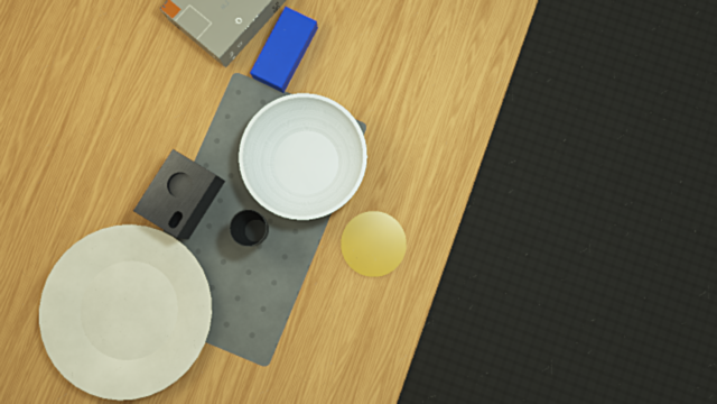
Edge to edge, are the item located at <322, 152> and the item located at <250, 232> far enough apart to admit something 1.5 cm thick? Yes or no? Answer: no
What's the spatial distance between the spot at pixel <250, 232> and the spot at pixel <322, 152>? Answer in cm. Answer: 16.1 cm
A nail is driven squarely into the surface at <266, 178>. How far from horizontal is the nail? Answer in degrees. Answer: 46°
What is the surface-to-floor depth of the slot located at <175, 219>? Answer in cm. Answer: 2.5 cm
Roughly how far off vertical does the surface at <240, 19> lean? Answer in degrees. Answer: 90°
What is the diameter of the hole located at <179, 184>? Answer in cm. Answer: 3.6 cm
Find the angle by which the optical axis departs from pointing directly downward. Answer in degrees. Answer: 6°
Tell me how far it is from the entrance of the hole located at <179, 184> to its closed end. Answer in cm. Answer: 1.1 cm
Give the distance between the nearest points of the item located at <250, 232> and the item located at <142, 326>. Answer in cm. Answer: 7.1 cm
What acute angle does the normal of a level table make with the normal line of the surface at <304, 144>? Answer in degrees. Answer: 0°
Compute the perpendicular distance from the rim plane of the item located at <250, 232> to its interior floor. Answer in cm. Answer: 6.3 cm
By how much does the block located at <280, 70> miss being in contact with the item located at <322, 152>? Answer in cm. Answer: 3.0 cm
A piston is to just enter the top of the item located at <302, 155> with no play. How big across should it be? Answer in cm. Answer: 17.0 cm
